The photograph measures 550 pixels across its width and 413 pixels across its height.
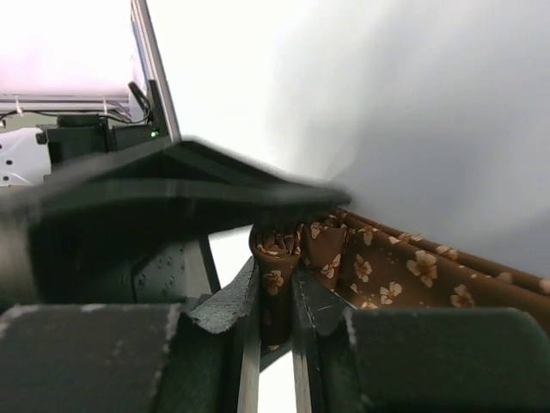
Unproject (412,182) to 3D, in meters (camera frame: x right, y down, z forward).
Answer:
(0.050, -0.010, 0.124)

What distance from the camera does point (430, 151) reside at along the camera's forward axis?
0.381 ft

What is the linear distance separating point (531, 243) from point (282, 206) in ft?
0.255

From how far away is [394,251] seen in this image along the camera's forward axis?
4.90 inches

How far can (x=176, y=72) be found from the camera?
388mm

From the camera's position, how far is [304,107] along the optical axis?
179mm

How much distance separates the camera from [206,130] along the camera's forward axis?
0.320 metres

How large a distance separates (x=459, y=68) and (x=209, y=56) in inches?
9.48

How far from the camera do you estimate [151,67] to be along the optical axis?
1.586 feet

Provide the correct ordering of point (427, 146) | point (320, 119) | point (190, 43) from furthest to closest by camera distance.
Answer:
point (190, 43) → point (320, 119) → point (427, 146)

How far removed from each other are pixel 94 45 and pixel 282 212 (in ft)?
2.393

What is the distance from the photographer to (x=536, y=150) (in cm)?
8.8

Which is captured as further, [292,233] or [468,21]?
[292,233]

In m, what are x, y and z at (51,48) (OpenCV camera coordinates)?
(-0.440, -0.309, 0.641)

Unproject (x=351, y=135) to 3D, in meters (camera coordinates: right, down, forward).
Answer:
(0.032, -0.033, 0.150)

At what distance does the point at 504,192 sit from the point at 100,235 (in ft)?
0.400

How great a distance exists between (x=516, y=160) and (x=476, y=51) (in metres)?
0.035

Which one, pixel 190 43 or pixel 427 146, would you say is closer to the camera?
pixel 427 146

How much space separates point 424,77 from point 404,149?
0.083 feet

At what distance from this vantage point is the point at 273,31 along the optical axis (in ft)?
0.649

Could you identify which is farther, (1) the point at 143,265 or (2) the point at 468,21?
(1) the point at 143,265

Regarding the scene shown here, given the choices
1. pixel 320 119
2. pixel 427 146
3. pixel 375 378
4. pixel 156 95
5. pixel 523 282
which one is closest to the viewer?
pixel 375 378

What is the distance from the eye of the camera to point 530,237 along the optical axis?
92 mm
